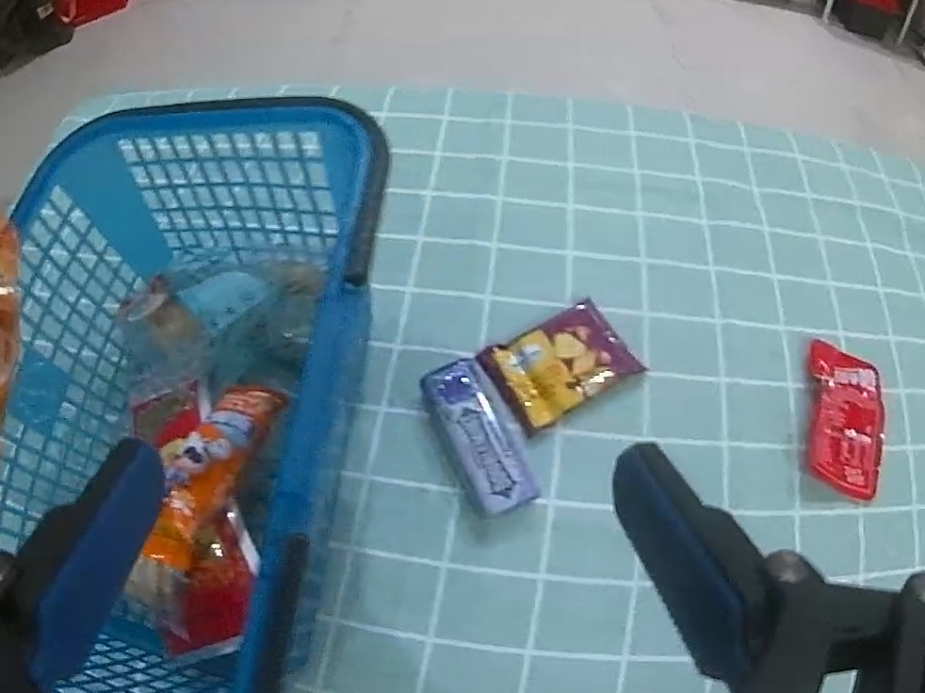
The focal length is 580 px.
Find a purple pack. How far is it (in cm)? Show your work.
Location: (479, 436)
Opposite edges: (450, 451), (509, 422)
Apparent span = √((509 − 450)² + (451 − 422)²) = 66 px
Real span ≈ 3.0 cm
Depth = focal length × real span ÷ apparent span = 580 × 3.0 ÷ 66 = 26.4 cm
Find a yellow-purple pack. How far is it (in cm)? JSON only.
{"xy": [559, 365], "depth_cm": 27.8}
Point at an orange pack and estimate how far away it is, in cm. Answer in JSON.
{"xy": [216, 464], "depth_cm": 21.0}
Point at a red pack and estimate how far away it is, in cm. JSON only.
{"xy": [844, 417], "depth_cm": 23.3}
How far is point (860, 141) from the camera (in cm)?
88.6
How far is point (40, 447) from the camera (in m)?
0.239
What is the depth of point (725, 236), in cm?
31.3
